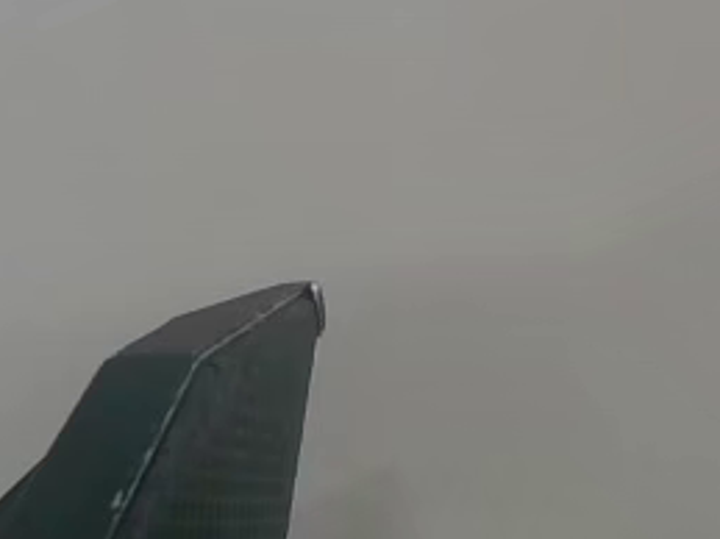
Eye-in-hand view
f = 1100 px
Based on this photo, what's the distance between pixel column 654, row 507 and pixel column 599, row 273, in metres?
About 0.026 metres

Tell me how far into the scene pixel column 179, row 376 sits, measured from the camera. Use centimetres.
About 7.5 centimetres

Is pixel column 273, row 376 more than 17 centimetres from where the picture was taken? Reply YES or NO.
NO

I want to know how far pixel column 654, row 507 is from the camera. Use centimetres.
About 10.0 centimetres

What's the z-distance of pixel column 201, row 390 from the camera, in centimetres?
About 7.7 centimetres

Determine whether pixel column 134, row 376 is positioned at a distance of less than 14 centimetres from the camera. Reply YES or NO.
YES

